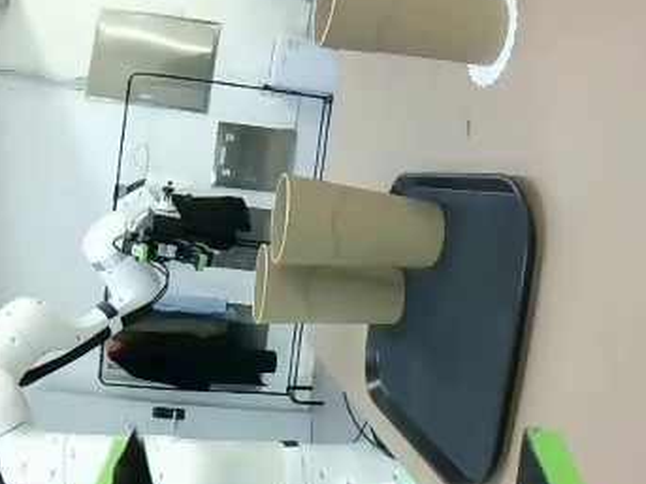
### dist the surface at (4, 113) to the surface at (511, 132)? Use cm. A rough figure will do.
404

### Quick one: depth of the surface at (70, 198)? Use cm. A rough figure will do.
403

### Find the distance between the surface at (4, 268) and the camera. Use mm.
3954

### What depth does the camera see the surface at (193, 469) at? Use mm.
940

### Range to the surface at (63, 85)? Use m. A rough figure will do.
3.98

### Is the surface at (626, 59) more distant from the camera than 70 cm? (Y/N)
N

